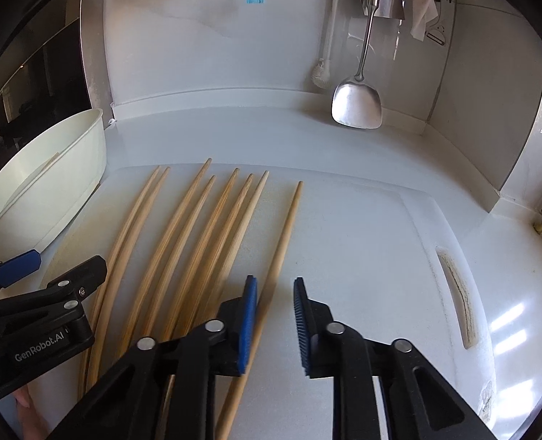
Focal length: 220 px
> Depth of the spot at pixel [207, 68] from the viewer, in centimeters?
35.1 centimeters, roughly.
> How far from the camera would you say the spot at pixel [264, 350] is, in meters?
0.103 meters from the camera.
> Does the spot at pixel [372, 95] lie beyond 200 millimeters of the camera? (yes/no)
Yes.
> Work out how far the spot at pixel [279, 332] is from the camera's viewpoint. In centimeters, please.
Somewhere near 11.1 centimeters.
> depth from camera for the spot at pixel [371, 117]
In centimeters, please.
Roughly 33.3 centimeters from the viewpoint.
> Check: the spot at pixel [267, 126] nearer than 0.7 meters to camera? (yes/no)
Yes.
